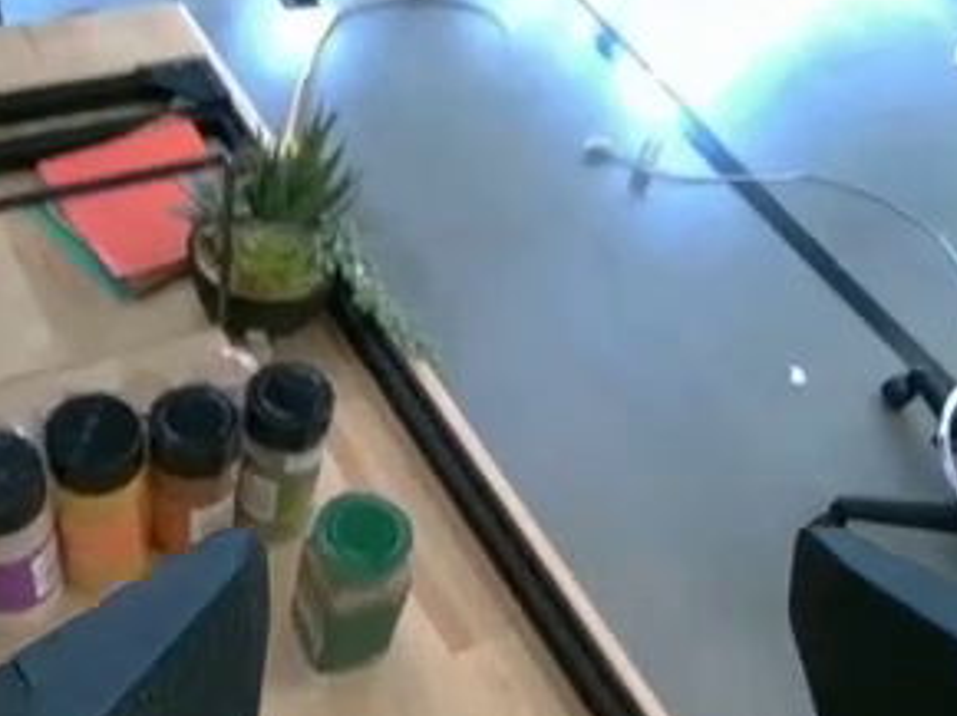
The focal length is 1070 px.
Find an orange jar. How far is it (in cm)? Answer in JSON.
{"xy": [90, 430], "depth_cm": 48.5}
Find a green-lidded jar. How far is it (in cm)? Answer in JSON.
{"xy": [354, 565], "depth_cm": 47.5}
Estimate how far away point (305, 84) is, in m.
2.320
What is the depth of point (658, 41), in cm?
270.8
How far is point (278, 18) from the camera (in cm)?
247.4
